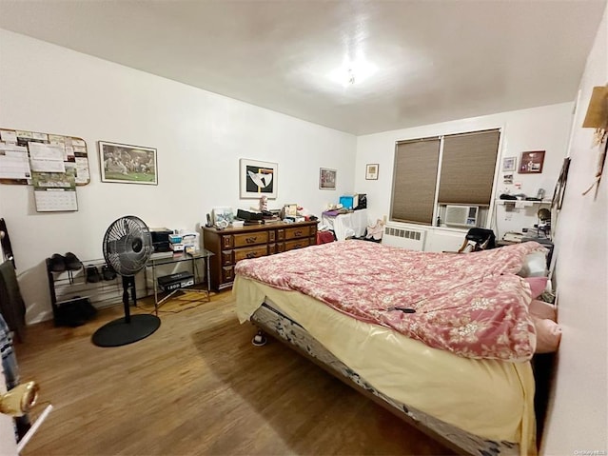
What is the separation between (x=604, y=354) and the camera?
1.83 feet

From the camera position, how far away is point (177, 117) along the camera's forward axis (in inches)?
115

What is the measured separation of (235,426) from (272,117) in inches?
148

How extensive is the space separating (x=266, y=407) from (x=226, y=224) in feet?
7.35

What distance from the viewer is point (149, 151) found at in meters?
2.75

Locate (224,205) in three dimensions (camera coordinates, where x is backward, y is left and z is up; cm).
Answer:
(-346, 115, 33)

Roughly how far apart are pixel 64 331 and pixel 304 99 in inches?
141

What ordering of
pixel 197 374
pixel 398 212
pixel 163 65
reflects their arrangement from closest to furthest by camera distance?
pixel 197 374, pixel 163 65, pixel 398 212

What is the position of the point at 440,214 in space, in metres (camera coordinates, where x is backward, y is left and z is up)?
(-4.26, -2.40, 0.24)

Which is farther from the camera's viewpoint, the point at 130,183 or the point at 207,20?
the point at 130,183

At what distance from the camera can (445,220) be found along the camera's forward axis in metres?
4.19

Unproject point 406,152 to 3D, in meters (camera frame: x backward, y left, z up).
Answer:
(-4.55, -1.94, 1.42)

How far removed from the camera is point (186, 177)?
121 inches

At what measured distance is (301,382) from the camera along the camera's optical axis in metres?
1.67

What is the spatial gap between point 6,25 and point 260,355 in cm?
330

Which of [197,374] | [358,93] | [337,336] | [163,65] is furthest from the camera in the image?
[358,93]

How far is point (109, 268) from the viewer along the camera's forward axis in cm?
248

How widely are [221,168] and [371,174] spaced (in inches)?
123

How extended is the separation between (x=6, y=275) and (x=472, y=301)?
10.4 feet

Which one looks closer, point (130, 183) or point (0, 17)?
point (0, 17)

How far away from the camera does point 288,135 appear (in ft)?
13.3

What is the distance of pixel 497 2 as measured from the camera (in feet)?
4.91

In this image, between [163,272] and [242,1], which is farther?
[163,272]
